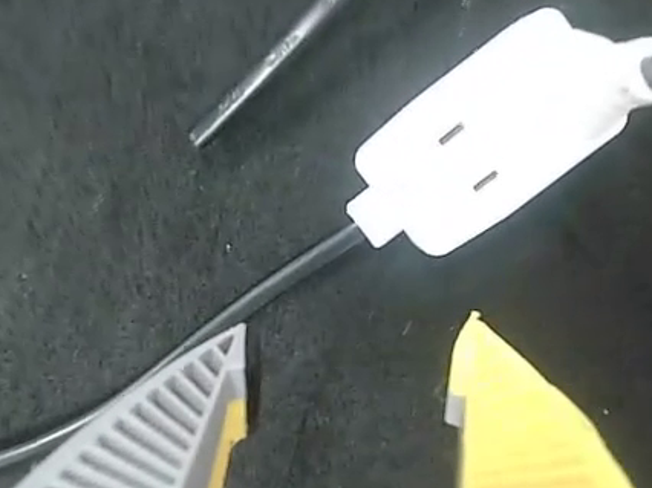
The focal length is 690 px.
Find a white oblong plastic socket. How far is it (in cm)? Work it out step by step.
Pixel: (490, 155)
Endpoints: (458, 64), (548, 186)
Size in pixels = √((548 − 458)² + (186 − 64)²) = 152 px
Physical size ≈ 3.0 cm
Depth = focal length × physical size ÷ size in pixels = 690 × 3.0 ÷ 152 = 13.6 cm
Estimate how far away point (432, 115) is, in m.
0.137
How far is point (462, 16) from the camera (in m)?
0.152
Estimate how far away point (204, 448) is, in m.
0.100
